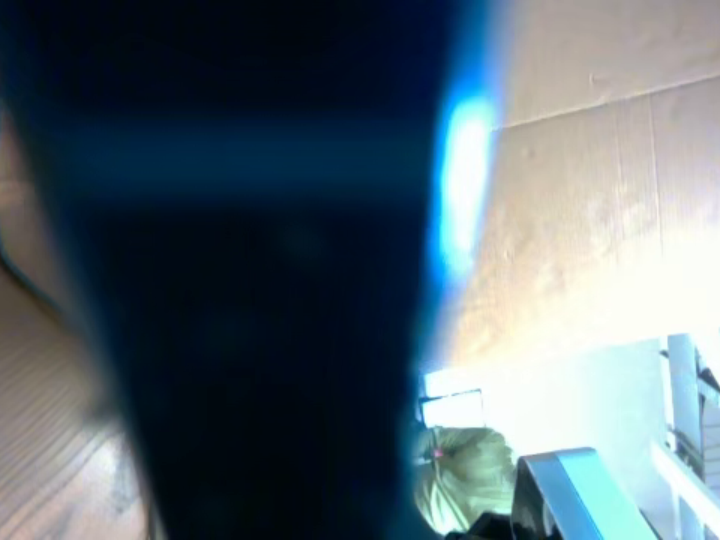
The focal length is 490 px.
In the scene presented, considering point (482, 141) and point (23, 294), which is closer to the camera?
point (23, 294)

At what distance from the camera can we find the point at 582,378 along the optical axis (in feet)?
12.192

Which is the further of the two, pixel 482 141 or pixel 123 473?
pixel 482 141

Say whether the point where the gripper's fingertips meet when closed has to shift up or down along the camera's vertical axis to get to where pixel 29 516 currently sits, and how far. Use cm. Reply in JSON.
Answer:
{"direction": "down", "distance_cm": 10.3}

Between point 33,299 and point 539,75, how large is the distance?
30.15 inches

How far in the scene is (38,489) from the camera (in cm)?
26.4

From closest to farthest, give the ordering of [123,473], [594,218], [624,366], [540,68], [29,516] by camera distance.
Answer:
[29,516], [123,473], [540,68], [594,218], [624,366]

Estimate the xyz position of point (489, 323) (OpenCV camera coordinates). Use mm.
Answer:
(237, 98, 919)

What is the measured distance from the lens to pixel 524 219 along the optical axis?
860mm

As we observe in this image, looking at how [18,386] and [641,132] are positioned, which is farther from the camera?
[641,132]

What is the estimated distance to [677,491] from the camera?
4.022 meters

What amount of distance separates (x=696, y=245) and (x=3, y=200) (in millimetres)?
983

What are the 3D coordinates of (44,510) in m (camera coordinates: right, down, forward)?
(-0.183, 0.139, 0.266)

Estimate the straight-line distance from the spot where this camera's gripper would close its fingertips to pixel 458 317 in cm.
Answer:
84.6

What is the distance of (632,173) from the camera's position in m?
0.831

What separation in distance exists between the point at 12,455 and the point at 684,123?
955 millimetres

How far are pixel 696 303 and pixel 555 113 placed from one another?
432mm

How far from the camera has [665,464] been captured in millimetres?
3952

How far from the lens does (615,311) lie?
0.909 meters

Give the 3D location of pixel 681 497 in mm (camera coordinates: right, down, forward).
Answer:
(2556, 1814, 4033)

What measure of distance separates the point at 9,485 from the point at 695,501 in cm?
474.3

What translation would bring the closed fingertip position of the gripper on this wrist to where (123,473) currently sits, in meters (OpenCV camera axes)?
(-0.167, 0.116, 0.251)

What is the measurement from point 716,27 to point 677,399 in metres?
3.899

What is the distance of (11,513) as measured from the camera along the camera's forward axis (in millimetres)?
243

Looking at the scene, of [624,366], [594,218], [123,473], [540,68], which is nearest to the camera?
[123,473]

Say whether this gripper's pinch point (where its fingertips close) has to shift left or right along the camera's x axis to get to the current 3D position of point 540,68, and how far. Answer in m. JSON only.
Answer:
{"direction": "right", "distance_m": 0.289}

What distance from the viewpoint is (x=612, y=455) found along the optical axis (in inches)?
154.79
